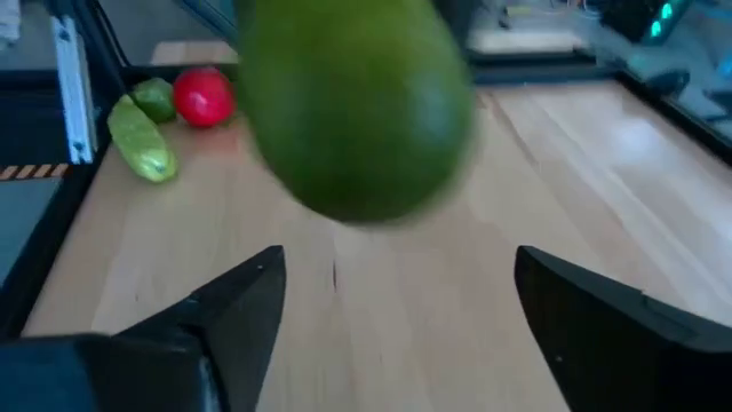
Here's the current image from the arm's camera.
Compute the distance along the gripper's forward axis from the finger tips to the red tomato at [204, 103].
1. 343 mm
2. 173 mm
1
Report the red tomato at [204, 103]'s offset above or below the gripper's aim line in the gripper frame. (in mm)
up: 17 mm
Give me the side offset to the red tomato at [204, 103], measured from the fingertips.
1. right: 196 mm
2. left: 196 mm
2
